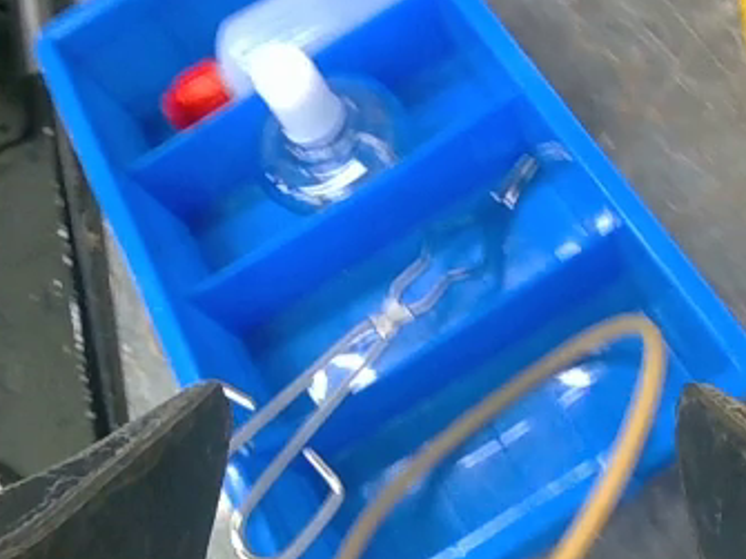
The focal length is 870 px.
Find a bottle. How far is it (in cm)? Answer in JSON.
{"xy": [328, 134], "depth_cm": 40.3}
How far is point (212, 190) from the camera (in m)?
0.472
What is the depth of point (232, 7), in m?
0.479
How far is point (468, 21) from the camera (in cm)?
39.5
